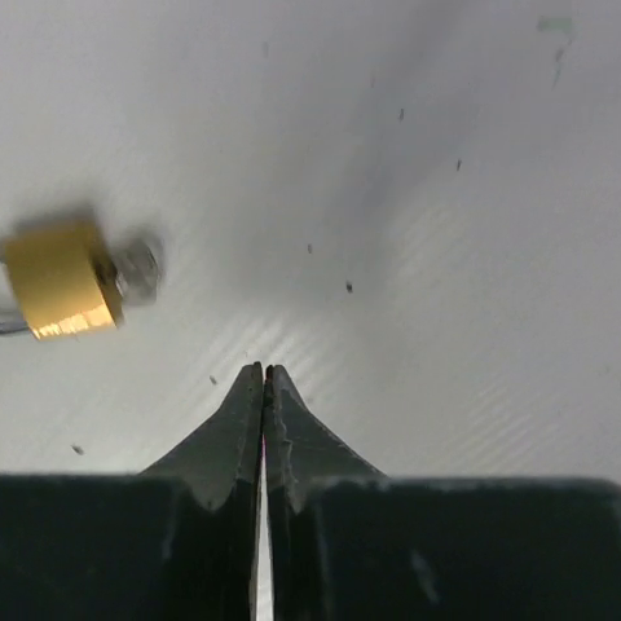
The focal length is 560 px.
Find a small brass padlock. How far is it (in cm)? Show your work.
Location: (75, 281)
Edge pixels: (46, 227), (67, 334)
Size in the image = sqrt((67 - 46)**2 + (334 - 227)**2) = 109 px
Physical size ~ 3.6 cm
Distance from the camera = focal length * physical size / size in the image = 560 * 3.6 / 109 = 18.5 cm
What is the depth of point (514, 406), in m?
0.194
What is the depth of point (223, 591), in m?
0.057
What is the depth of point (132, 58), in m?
0.168
